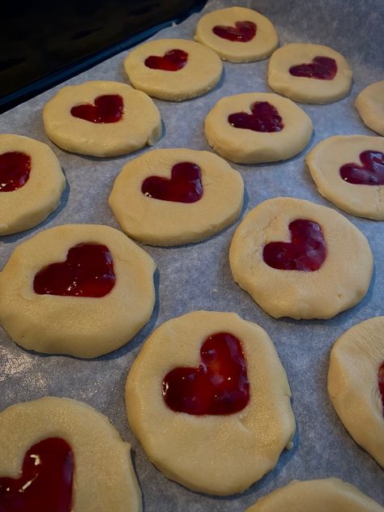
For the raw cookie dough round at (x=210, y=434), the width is 6.3 centimeters.
